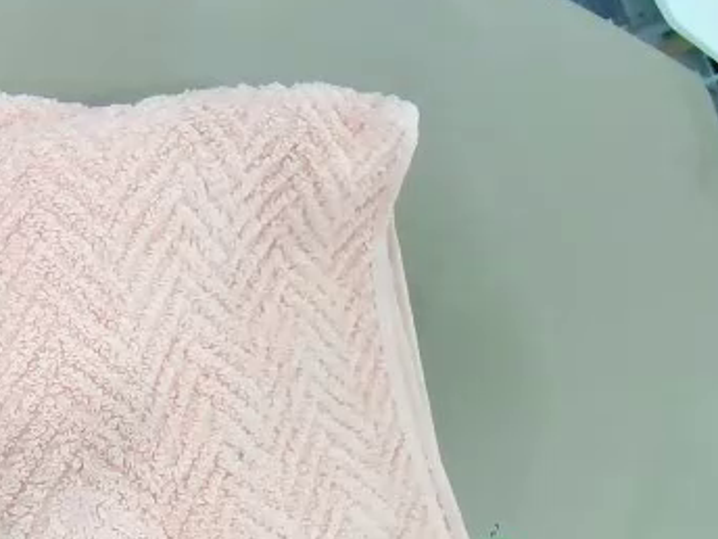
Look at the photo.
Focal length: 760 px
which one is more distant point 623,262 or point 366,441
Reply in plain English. Comparing point 623,262 with point 366,441, the object at greater depth is point 623,262.
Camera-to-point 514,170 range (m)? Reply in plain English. Looking through the camera, point 514,170 is about 0.536 m away.
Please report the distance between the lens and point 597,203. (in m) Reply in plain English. The range from the camera to point 597,203 is 0.624 m.
